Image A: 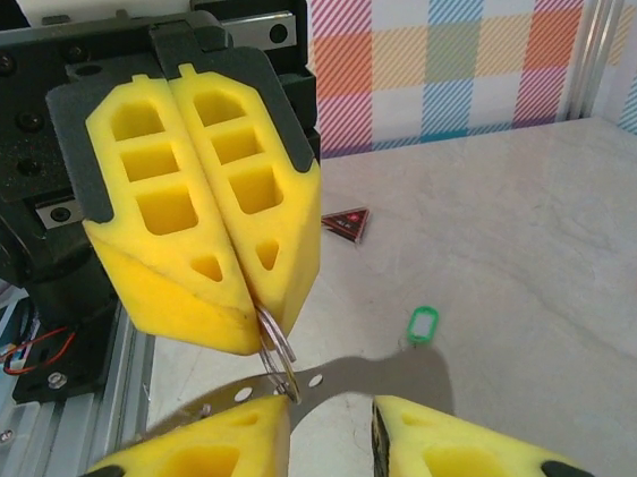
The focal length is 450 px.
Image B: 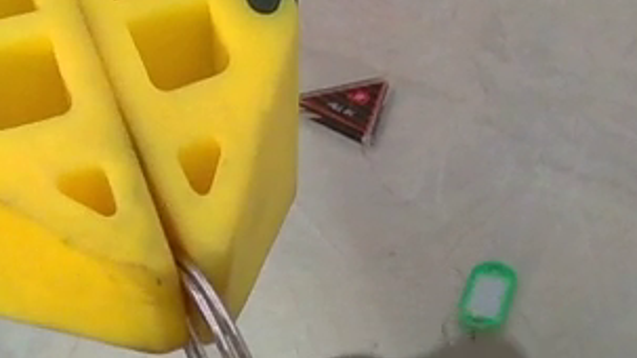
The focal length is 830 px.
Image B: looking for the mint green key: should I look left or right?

right

